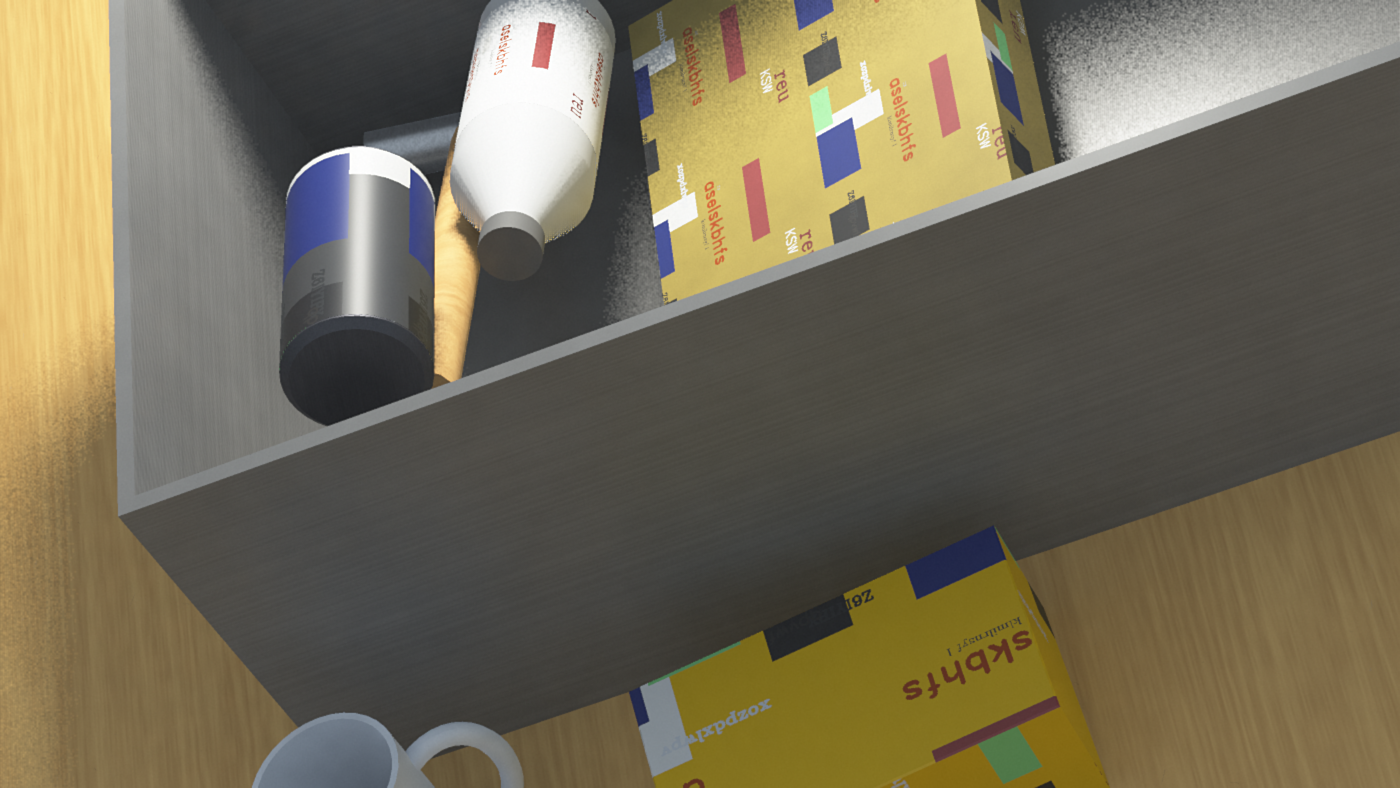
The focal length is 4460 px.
(1) Camera-to-bottle at column 531, row 127 range in metres?
Solution: Around 2.05 m.
(2) Tell me how far it is between the bottle at column 531, row 127 and the can at column 357, row 284. I need it in metres.
Solution: Around 0.19 m.
(3) In this picture, how far from the camera is the can at column 357, row 284 in metres?
Solution: Around 1.89 m.
(4) Distance, the spot at column 166, row 569 to the spot at column 1373, row 29 in metres?
Solution: Around 0.61 m.
(5) Not the pixel distance, the real one: how far is the spot at column 704, row 206 from the spot at column 628, row 377 in metres?
Solution: Around 0.25 m.
(6) From the camera's point of view, is the spot at column 704, row 206 more than 5 m away?
Solution: No.
(7) What's the distance from my viewpoint to the spot at column 1017, row 698 in metres?
Solution: Around 1.83 m.
(8) Is the separation between the spot at column 628, row 377 and the camera under 3.5 m?
Solution: Yes.
